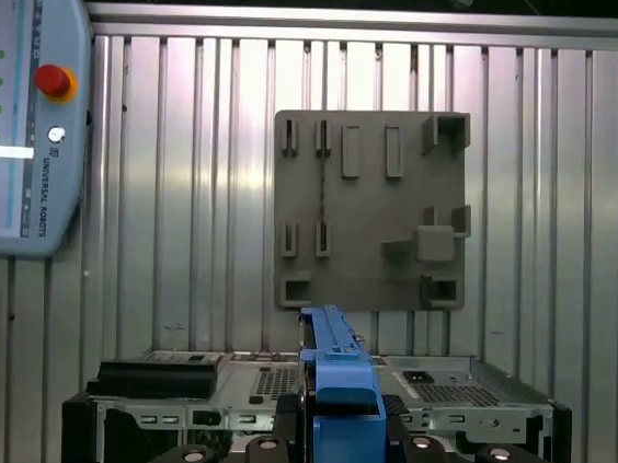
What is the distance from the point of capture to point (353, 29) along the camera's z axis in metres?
0.496

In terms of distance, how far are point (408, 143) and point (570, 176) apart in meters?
0.191

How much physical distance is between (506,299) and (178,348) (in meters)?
0.368

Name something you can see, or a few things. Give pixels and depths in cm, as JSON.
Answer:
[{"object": "blue bracket", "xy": [340, 386], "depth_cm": 12.6}, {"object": "teach pendant", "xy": [14, 124], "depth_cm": 44.5}]

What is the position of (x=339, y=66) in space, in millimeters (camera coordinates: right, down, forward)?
(34, -185, 492)

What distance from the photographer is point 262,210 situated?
48.0 cm

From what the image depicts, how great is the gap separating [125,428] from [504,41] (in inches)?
21.06

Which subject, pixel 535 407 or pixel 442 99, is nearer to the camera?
pixel 535 407

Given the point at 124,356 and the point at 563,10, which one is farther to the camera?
the point at 563,10

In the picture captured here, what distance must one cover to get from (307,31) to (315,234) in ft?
0.751

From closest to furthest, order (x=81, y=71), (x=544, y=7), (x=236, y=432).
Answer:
(x=236, y=432), (x=81, y=71), (x=544, y=7)

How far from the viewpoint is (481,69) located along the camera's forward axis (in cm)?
49.6

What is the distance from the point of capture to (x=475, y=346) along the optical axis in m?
0.477

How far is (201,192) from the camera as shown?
1.574 ft

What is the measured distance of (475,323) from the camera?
0.478 metres

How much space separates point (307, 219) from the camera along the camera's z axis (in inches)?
18.49

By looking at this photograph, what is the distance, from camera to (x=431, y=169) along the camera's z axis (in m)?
0.476

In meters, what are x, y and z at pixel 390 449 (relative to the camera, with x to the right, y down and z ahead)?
(0.023, 0.061, 0.120)
